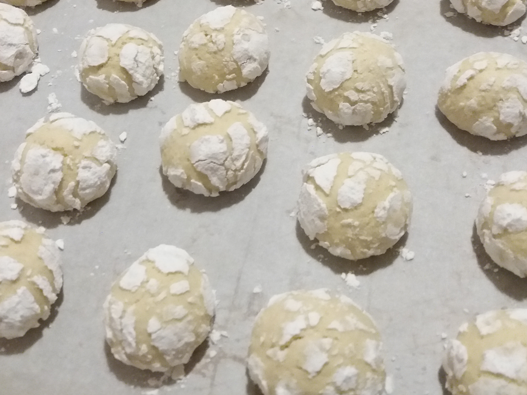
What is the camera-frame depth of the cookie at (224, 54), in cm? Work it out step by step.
Edge pixels: (177, 52), (270, 52)
Physical size across the line of sight ≈ 4.3 cm
Apparent size = 270 - 177 = 93 px
Focal length ≈ 630 px
Distance = focal length · physical size / apparent size = 630 · 4.3 / 93 = 29.1 cm
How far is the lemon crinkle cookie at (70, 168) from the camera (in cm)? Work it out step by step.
Edge pixels: (12, 164), (116, 164)
Physical size across the line of sight ≈ 4.5 cm
Apparent size = 116 - 12 = 104 px
Distance = focal length · physical size / apparent size = 630 · 4.5 / 104 = 27.3 cm
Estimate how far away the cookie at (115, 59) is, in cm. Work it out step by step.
Edge pixels: (78, 64), (163, 64)
Physical size across the line of sight ≈ 4.1 cm
Apparent size = 163 - 78 = 85 px
Distance = focal length · physical size / apparent size = 630 · 4.1 / 85 = 30.4 cm
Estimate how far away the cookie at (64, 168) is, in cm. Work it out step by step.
Edge pixels: (11, 165), (116, 165)
Physical size across the line of sight ≈ 4.6 cm
Apparent size = 116 - 11 = 105 px
Distance = focal length · physical size / apparent size = 630 · 4.6 / 105 = 27.6 cm
